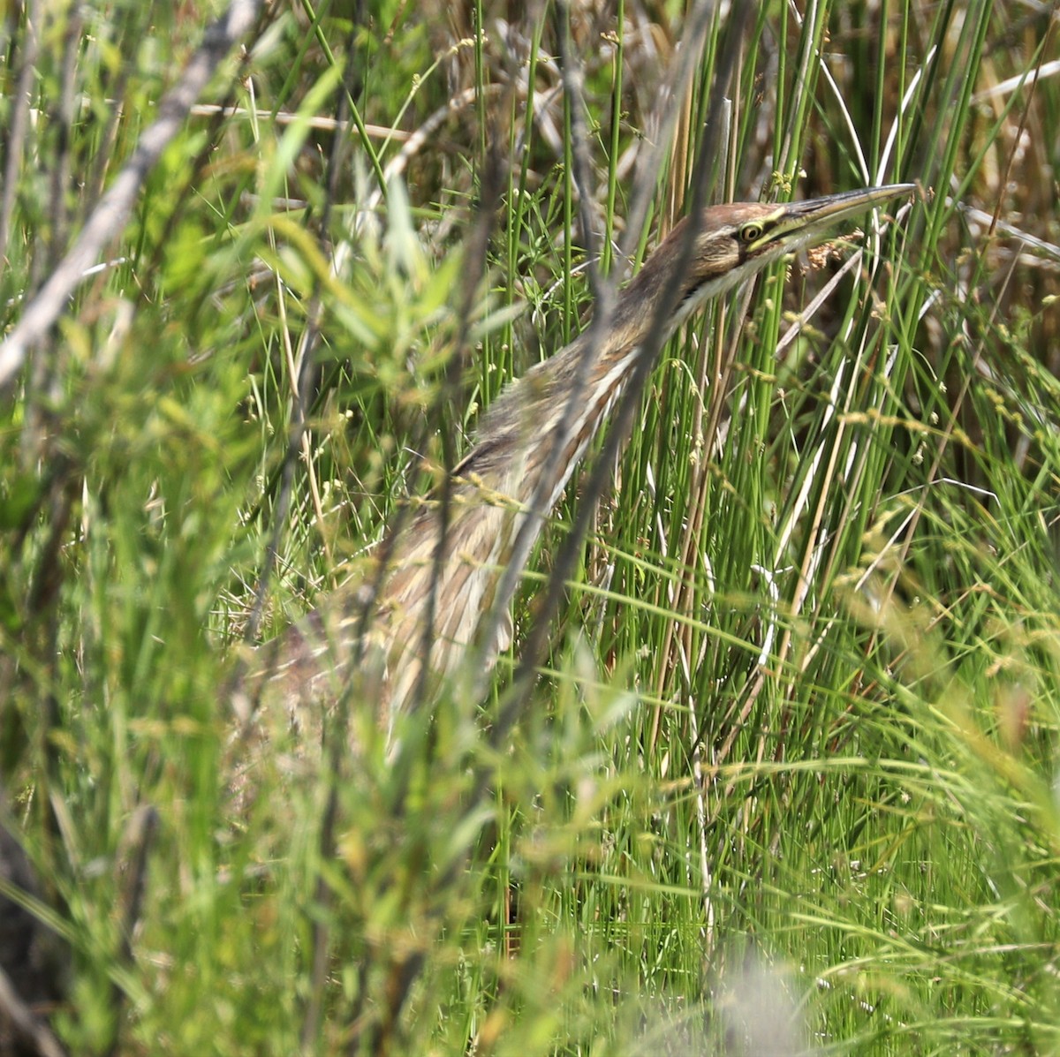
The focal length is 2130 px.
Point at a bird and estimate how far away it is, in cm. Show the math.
Position in the image: (521, 474)
Edges: (293, 713), (892, 184)
Span in pixels = sqrt((892 - 293)^2 + (713 - 184)^2) = 799 px
Physical span: about 41.0 cm
Depth = focal length * physical span / span in pixels = 2130 * 41.0 / 799 = 109.3 cm
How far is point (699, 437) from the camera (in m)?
1.137
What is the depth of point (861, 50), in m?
1.515
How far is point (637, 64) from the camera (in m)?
1.499
